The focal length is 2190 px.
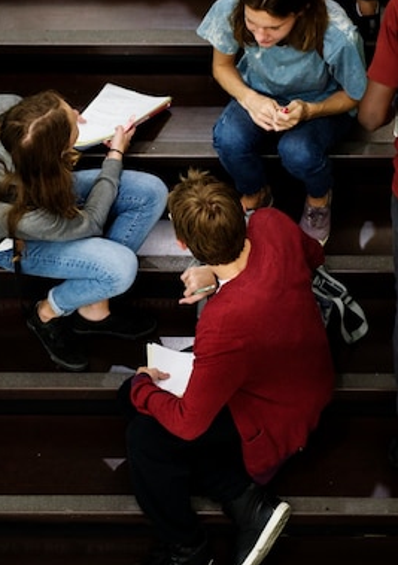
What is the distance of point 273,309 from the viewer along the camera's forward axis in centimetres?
532

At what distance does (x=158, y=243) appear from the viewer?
22.6ft

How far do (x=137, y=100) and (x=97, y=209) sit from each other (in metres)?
0.88

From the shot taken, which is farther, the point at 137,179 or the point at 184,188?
the point at 137,179

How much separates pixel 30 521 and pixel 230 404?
3.08 feet

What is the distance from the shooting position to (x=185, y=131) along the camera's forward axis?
22.9 feet

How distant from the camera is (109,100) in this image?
6.89 m

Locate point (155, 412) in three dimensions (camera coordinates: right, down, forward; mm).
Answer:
(-112, 337, 5693)

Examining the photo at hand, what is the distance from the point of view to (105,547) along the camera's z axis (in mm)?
6560

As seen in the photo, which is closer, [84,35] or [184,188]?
[184,188]

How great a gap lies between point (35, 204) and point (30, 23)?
1579mm

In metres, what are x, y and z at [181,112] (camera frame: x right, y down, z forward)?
(-0.06, -0.55, 7.07)

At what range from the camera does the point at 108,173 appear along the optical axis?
6.25 metres

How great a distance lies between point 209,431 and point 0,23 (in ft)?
6.07

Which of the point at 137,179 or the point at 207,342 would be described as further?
the point at 137,179

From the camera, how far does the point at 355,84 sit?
6.07 meters

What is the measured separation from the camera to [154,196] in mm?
6453

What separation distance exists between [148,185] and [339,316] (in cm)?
68

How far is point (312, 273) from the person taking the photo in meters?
6.23

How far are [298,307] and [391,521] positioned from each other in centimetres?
116

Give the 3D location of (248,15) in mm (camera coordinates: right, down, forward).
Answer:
(127, -692, 5659)
